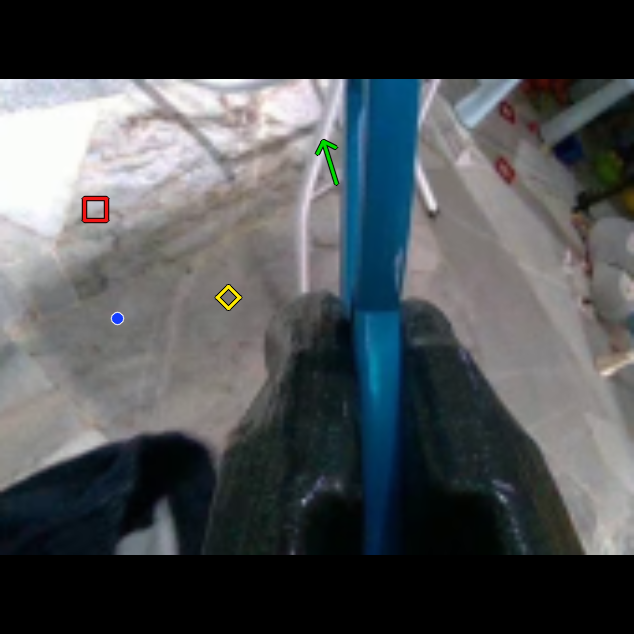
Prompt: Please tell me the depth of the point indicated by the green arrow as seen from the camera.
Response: It's roughly 921 mm from the lens.

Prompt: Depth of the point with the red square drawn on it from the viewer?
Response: Its depth is about 916 mm.

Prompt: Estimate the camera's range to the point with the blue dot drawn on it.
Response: It's 882 mm away.

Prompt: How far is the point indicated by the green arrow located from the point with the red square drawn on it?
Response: About 388 mm apart.

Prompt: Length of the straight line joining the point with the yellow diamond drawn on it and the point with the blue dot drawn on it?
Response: roughly 202 mm

